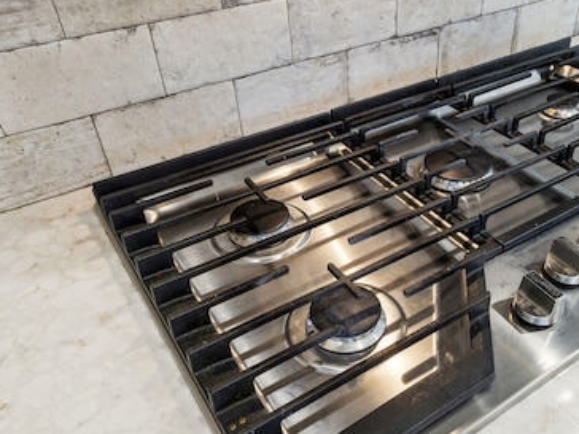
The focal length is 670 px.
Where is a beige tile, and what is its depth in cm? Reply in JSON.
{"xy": [13, 170], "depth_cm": 77.7}
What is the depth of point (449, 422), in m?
0.58
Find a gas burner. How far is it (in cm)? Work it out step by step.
Position in the image: (352, 323)
Edge pixels: (288, 342), (403, 312)
Span in pixels = sqrt((403 - 288)**2 + (342 - 312)**2) = 119 px
Physical span ~ 11.2 cm
Depth = focal length * physical span / span in pixels = 670 * 11.2 / 119 = 63.1 cm
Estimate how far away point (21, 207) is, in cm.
80.7
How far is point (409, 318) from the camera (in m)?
0.67
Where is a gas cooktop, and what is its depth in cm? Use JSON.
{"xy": [431, 256], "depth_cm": 73.8}
